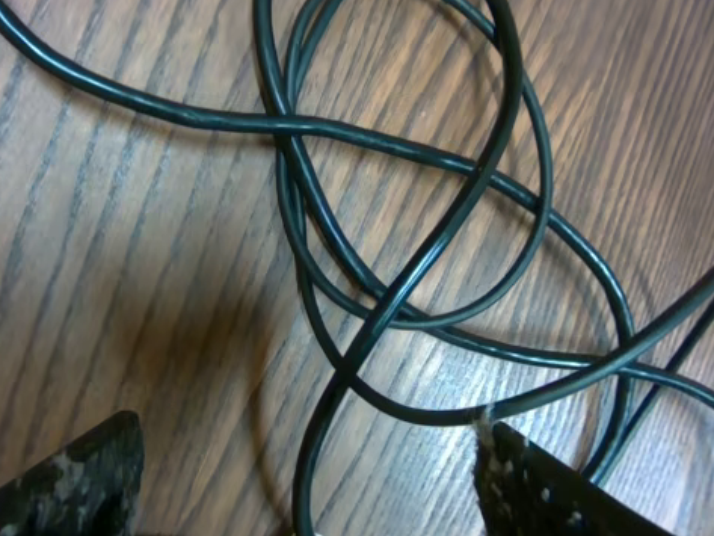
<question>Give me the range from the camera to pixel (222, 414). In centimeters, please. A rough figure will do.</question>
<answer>About 13 centimeters.</answer>
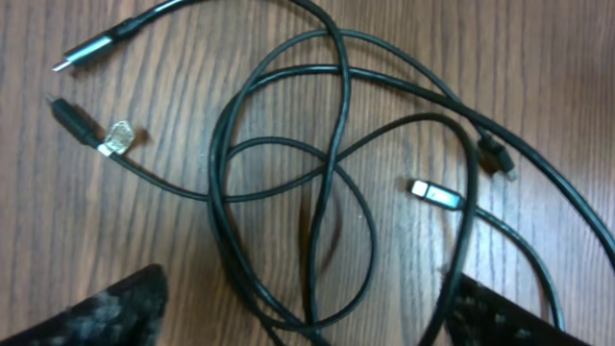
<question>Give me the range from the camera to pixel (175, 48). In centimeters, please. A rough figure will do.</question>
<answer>About 16 centimeters.</answer>
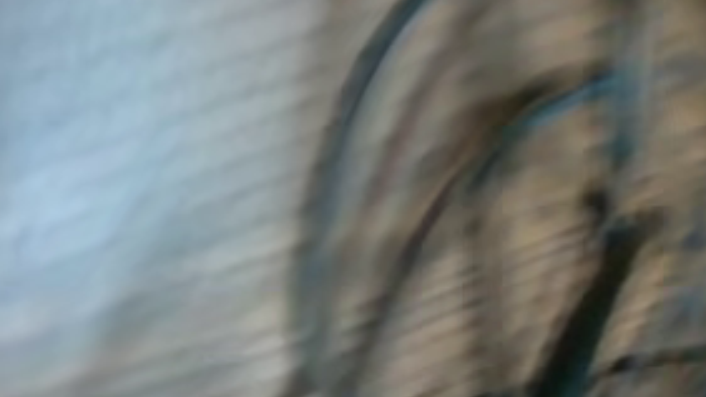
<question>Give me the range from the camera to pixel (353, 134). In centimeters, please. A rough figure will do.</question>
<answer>About 19 centimeters.</answer>
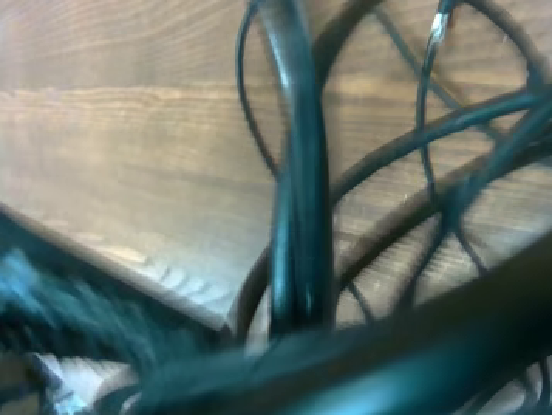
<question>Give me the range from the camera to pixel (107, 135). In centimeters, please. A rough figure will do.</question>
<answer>About 52 centimeters.</answer>
